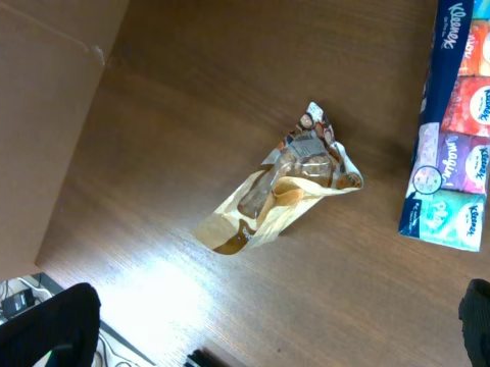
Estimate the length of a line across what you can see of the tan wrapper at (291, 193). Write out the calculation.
True size: about 16.7 cm
Edge pixels: (238, 251), (338, 143)
Apparent size = sqrt((338 - 238)^2 + (251 - 143)^2) = 147 px
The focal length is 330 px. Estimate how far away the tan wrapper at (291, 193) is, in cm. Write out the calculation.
Distance from the camera = focal length * true size / apparent size = 330 * 16.7 / 147 = 37.5 cm
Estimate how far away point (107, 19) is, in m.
0.519
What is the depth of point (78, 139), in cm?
55.8
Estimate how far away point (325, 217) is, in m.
0.406
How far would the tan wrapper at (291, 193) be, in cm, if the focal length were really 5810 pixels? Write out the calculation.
Distance from the camera = focal length * true size / apparent size = 5810 * 16.7 / 147 = 660.0 cm
